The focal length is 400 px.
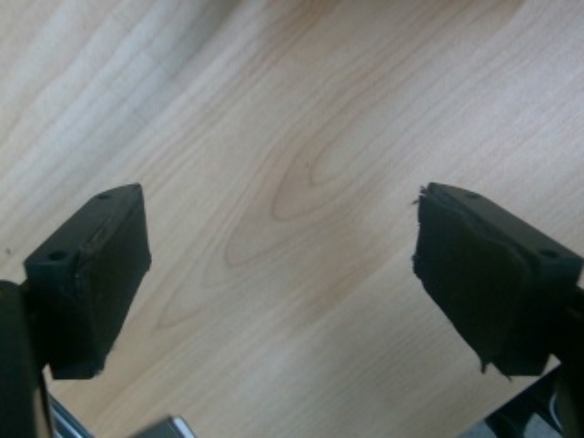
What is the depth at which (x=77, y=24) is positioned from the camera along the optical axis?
16.2cm

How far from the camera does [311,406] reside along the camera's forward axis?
0.186 metres

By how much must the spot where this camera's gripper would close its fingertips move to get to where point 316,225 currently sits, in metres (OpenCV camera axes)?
(0.015, 0.007, 0.065)

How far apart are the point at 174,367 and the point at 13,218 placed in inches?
4.13

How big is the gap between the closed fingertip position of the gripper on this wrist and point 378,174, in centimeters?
7.4

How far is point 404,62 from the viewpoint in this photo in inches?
6.34

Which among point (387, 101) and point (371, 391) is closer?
point (387, 101)

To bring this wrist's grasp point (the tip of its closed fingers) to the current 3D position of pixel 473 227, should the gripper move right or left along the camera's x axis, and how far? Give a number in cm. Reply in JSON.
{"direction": "right", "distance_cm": 4.4}

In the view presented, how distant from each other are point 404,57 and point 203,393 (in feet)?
0.569

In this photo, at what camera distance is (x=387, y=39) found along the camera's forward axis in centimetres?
16.0

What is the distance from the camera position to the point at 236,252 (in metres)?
0.175

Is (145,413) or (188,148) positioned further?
(145,413)

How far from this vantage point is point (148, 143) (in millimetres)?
169

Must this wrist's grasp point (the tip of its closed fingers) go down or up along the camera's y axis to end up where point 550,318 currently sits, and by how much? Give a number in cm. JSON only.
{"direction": "down", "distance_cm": 2.3}

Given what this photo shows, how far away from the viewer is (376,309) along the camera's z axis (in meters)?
0.177

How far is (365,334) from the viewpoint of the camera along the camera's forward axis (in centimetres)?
17.9

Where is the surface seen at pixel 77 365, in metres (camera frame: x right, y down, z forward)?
(-0.042, 0.029, 0.074)

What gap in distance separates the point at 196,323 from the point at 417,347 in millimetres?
100

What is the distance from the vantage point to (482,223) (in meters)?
0.088

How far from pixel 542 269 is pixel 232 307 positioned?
0.434 ft

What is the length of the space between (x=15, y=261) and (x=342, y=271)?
0.155 m

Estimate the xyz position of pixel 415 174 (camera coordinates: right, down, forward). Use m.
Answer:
(0.050, -0.018, 0.168)

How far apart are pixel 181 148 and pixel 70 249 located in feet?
0.342

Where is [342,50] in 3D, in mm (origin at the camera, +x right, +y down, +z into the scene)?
(20, -68, 161)

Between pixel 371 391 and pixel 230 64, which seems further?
pixel 371 391
